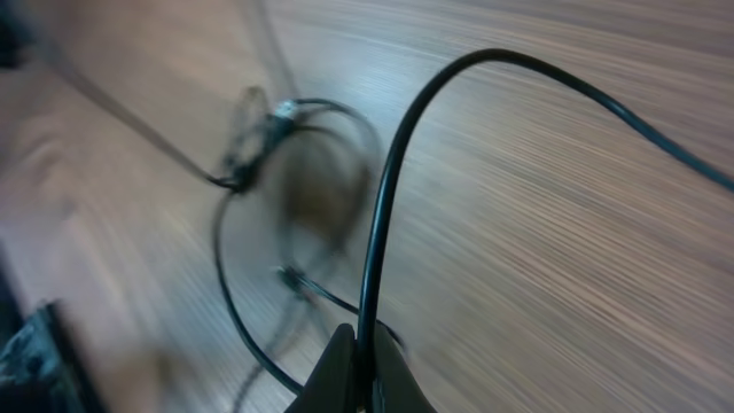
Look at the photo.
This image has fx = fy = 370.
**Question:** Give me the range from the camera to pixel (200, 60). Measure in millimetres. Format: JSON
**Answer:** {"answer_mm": 430}

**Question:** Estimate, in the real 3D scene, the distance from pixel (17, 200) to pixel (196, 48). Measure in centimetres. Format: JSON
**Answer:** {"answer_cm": 46.3}

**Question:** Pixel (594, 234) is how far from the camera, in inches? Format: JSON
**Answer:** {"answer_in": 8.1}

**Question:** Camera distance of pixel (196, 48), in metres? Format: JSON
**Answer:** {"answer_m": 0.439}

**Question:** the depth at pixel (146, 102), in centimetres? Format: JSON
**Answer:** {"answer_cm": 47.2}

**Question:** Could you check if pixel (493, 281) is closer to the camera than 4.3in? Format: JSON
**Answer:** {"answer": false}

